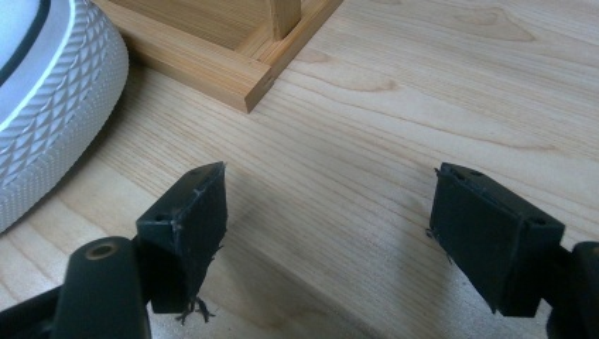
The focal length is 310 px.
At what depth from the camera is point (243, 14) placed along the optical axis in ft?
0.505

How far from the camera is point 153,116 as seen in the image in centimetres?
13.0

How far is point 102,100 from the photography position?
0.362 ft

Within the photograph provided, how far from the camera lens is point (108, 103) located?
114mm

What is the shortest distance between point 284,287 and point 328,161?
0.157 ft

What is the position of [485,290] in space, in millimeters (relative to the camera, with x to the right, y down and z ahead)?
(44, 28, 71)

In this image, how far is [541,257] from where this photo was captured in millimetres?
62

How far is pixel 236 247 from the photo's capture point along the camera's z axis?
0.335ft

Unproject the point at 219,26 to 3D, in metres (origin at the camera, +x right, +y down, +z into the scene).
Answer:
(-0.039, -0.070, 0.150)

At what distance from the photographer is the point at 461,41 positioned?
14.8 centimetres

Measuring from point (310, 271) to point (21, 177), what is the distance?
0.096 metres

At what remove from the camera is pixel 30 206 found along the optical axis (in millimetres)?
105

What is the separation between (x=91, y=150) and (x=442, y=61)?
0.517ft

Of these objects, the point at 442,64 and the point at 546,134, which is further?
the point at 442,64

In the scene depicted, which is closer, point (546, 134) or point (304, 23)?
point (546, 134)

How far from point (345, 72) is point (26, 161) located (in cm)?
12.3

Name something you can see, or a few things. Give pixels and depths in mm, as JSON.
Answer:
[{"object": "white rubber sole", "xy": [50, 106], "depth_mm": 96}]

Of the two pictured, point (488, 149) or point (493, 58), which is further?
point (493, 58)
